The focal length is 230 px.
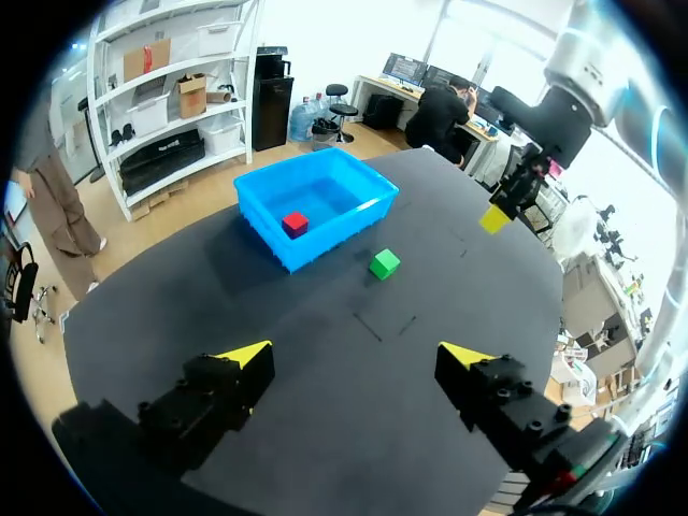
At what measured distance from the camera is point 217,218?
0.336 m

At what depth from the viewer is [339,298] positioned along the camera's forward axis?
305 mm

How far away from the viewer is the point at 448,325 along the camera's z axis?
320mm

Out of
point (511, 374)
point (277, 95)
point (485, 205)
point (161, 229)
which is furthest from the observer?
point (277, 95)

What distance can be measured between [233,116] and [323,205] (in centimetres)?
168.9

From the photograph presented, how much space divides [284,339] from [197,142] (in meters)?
1.720

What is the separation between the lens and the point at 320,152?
0.391m

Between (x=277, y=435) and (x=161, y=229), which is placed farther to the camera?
(x=161, y=229)

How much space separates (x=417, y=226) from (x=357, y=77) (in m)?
2.542

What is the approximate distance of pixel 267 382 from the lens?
9.3 centimetres

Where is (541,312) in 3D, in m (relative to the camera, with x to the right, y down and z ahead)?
(0.442, 0.117, 0.390)

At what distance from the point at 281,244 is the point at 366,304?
140 mm

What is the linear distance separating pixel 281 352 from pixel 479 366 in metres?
0.229

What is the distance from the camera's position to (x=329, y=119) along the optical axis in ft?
6.271

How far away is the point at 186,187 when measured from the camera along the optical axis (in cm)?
128.8

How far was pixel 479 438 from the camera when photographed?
0.216 meters

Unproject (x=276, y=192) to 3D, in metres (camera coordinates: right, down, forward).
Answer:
(-0.139, -0.126, 0.377)

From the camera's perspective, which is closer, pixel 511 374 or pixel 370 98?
pixel 511 374

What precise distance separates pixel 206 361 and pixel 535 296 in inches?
24.07

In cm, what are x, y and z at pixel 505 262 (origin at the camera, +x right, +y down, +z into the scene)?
(36.2, 0.0, 45.4)

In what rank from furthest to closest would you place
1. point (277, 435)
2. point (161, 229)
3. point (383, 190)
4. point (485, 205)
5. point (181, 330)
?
point (161, 229) → point (485, 205) → point (383, 190) → point (181, 330) → point (277, 435)

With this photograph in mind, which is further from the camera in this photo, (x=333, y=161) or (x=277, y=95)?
(x=277, y=95)

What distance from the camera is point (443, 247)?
42.0 cm
